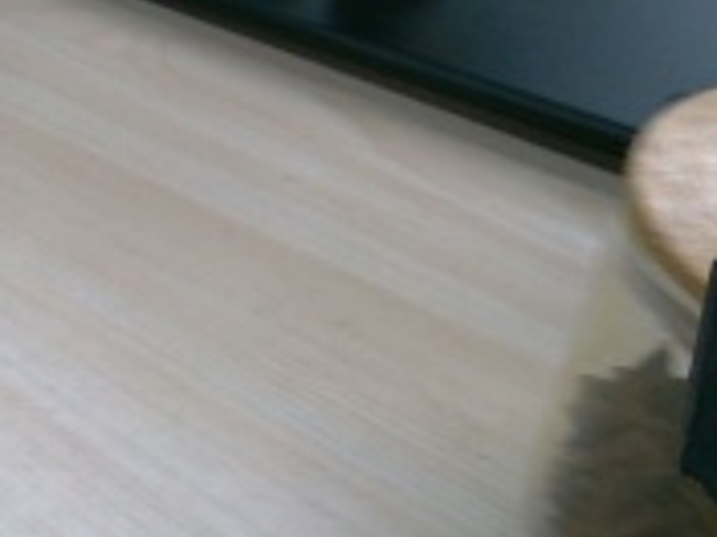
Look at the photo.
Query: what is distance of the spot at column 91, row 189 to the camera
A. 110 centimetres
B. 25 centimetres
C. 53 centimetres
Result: B.
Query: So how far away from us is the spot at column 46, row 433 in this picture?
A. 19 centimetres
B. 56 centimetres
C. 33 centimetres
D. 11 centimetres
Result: A.
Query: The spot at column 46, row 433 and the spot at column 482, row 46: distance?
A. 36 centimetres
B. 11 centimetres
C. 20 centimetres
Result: C.
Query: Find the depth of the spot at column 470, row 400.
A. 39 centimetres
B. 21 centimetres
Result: B.
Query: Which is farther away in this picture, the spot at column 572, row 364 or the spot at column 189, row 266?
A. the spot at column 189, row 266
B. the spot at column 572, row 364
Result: A.
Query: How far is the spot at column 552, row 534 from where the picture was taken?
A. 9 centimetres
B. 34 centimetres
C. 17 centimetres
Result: C.
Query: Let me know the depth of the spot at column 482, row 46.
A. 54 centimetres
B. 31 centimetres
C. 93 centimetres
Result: B.
